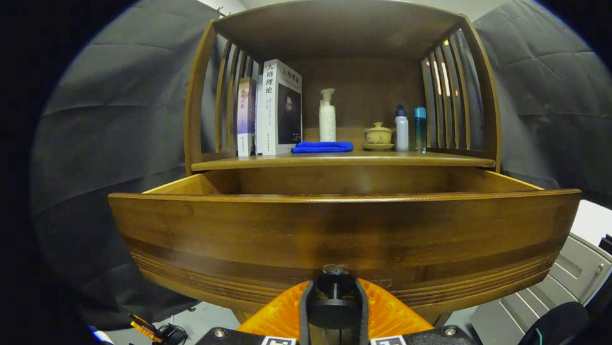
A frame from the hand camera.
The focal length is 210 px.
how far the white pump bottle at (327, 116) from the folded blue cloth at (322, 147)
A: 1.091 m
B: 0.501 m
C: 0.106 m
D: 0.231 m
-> C: 0.106 m
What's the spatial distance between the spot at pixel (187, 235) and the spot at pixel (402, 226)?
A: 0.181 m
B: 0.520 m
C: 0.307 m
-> A: 0.181 m
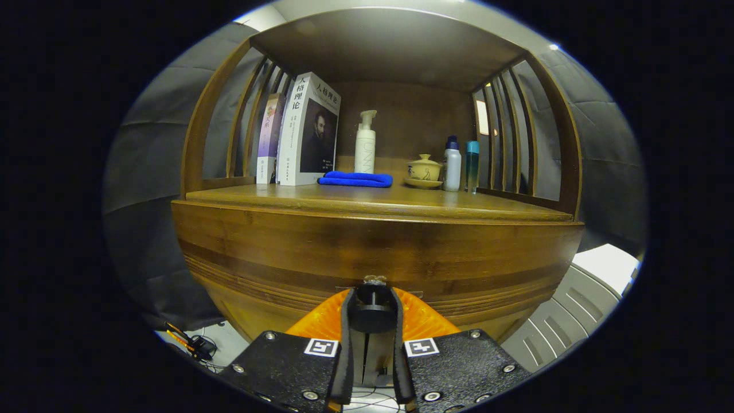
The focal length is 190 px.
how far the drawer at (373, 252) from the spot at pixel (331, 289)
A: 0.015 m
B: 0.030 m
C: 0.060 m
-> C: 0.060 m
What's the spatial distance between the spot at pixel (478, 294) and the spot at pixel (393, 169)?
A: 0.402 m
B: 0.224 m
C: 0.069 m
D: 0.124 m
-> A: 0.402 m
